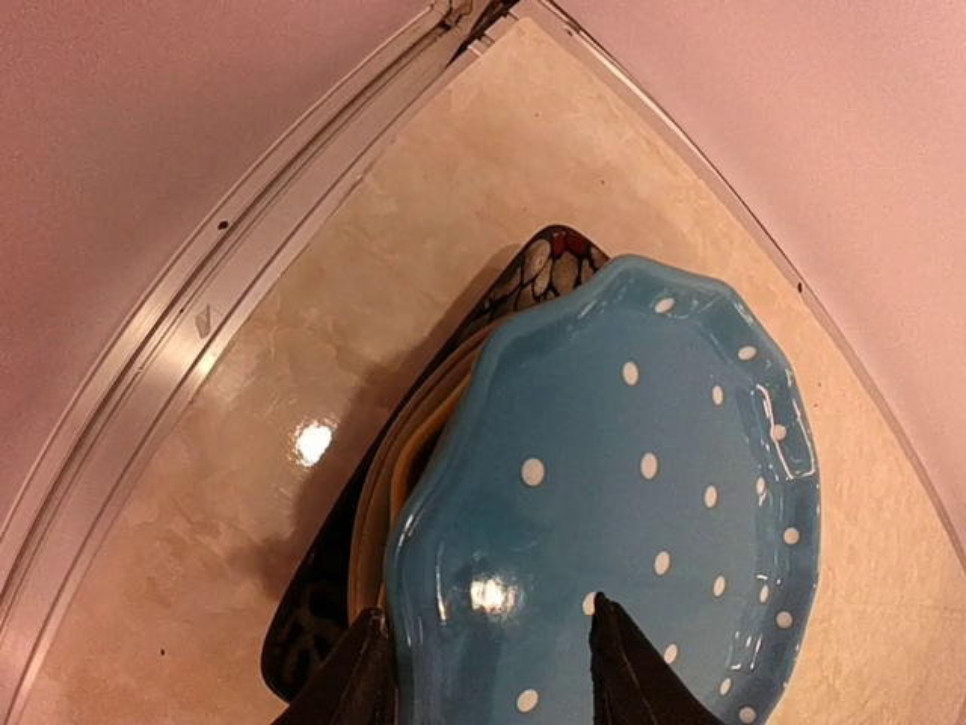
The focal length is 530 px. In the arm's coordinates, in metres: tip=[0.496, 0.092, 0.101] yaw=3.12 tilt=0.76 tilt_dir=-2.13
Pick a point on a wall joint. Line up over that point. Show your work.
Wall joint: at (228, 289)
Going straight down, the gripper lands at: (447, 601)
Gap right in the image ≈ -0.054 m
Gap up in the image ≈ 0.101 m
Image right, in the arm's axes = (cos(yaw), sin(yaw)) = (cos(3.12), sin(3.12)) = (-1.000, 0.022)
Image up, in the arm's axes = (-sin(yaw), cos(yaw)) = (-0.022, -1.000)
Move = gap right · image right + gap up · image up = -0.054 · (-1.000, 0.022) + 0.101 · (-0.022, -1.000) = (0.052, -0.102) m
Goal = tip + move = (0.496, 0.092) + (0.052, -0.102) = (0.548, -0.010) m
Length of the move = √(0.052² + (-0.102)²) = 0.114 m
Already lined up (within 0.02 m)? 0.114 ≥ 0.02, so no
